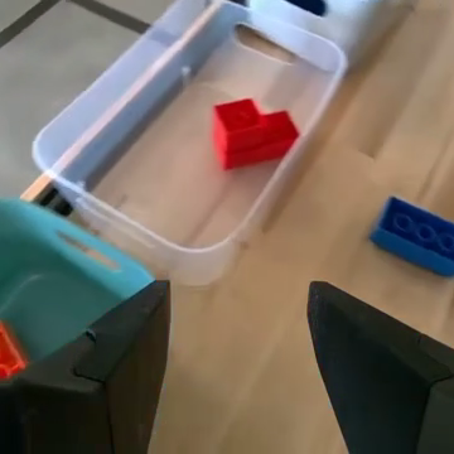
To head to the teal bin near (44, 270), should the red block near (251, 130) move down or up in the image?
Down
Taking the teal bin near (44, 270) as the reference point, is the red block near (251, 130) to the right or to the left in the picture?
Right
